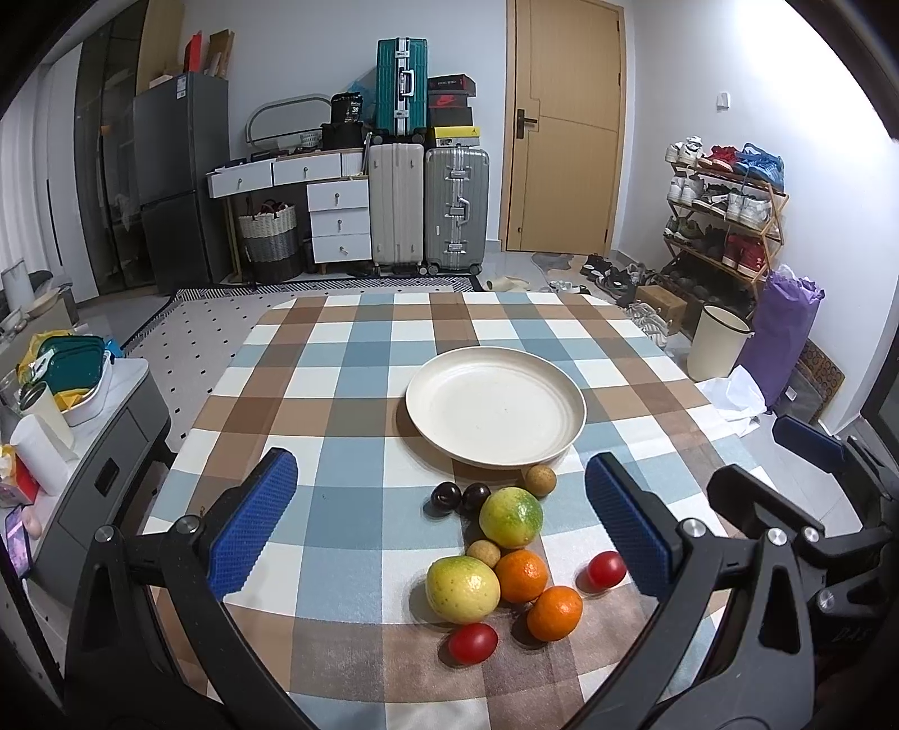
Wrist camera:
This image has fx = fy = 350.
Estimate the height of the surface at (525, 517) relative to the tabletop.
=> about 4 cm
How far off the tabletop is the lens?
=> about 26 cm
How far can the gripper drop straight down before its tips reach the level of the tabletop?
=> about 16 cm
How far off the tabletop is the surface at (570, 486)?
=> about 0 cm
